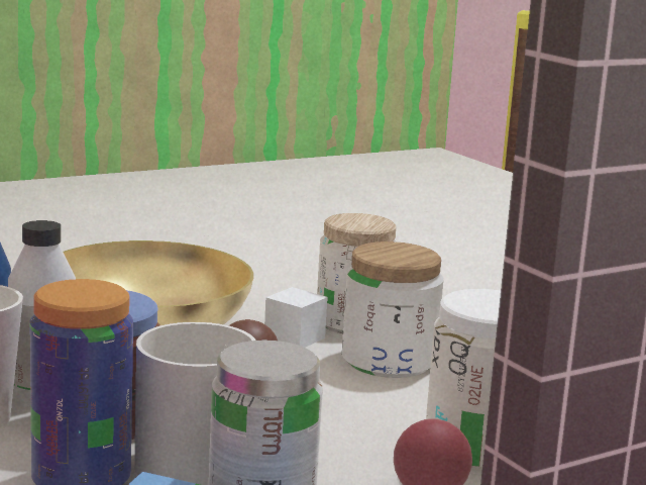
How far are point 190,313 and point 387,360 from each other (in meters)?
0.177

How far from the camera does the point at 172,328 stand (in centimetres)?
92.8

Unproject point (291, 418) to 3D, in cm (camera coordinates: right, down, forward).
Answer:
(-2.0, 11.3, 79.8)

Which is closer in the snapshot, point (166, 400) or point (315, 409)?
point (315, 409)

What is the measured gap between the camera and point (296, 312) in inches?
45.30

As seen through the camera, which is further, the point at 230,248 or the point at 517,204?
the point at 230,248

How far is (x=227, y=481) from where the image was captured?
0.814m

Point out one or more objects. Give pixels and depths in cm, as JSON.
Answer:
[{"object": "block", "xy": [297, 316], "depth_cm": 115.1}, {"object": "jar", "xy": [265, 415], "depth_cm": 79.3}, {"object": "ball", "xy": [432, 455], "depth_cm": 86.4}, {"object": "mug", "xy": [178, 397], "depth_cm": 86.2}]

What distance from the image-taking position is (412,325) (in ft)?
3.571

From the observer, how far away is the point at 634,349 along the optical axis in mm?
351

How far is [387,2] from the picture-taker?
1.939 m

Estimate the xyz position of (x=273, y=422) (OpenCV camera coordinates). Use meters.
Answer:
(-0.032, 0.115, 0.795)

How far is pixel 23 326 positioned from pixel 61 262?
59 mm

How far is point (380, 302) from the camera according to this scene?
1082 mm

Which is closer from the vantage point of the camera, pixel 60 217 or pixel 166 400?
pixel 166 400

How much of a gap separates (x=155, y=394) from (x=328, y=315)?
35.6 centimetres

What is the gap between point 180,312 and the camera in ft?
3.546

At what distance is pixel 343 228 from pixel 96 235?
0.411m
